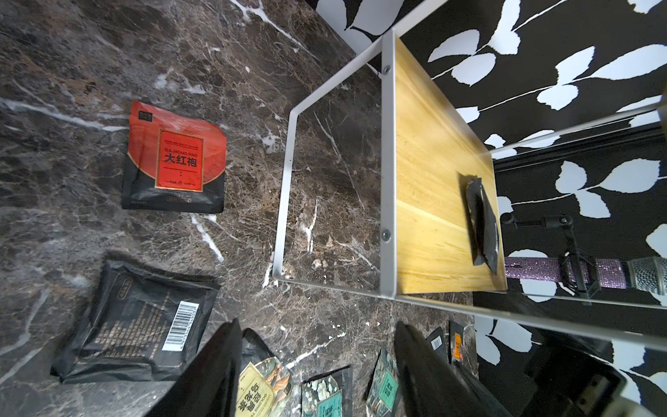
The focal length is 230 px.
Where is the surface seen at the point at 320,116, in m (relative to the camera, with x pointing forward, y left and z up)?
(0.358, 0.010, 0.123)

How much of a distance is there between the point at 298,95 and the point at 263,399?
344mm

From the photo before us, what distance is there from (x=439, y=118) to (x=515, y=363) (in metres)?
0.783

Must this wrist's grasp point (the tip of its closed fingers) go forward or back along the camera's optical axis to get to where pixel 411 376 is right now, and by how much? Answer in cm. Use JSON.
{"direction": "back", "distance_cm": 1.7}

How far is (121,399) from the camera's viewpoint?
0.173 m

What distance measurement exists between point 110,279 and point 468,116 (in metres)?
0.753

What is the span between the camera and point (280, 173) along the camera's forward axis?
0.294 m

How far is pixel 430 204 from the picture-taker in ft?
0.658

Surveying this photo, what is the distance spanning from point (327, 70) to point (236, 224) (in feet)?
0.909

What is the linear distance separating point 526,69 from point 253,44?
1.767 feet

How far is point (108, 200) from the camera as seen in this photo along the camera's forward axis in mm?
183

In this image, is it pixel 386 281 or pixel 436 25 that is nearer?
pixel 386 281

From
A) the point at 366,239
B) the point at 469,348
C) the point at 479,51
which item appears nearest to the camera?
the point at 366,239

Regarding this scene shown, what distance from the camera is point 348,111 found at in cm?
40.6

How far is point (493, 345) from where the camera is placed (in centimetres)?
70.9

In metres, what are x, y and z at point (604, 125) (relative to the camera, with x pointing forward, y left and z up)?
(0.597, -0.712, 0.185)

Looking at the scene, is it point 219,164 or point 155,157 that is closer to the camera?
point 155,157

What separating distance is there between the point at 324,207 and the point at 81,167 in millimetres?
244

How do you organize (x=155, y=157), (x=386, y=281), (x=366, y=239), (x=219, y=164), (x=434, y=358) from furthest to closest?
1. (x=366, y=239)
2. (x=219, y=164)
3. (x=155, y=157)
4. (x=386, y=281)
5. (x=434, y=358)

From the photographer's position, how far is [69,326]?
16.1cm

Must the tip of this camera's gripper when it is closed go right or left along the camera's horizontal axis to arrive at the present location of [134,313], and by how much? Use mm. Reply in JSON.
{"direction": "left", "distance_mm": 149}

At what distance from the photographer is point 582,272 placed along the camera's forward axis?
0.372 m

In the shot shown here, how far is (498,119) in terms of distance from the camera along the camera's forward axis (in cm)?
61.9

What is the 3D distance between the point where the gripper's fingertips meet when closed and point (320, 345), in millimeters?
237

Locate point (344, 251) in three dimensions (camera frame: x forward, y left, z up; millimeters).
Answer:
(351, -25, -69)

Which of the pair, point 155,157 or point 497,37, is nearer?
point 155,157

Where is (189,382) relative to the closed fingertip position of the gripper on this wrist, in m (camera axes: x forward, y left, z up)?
(-0.037, 0.034, 0.008)
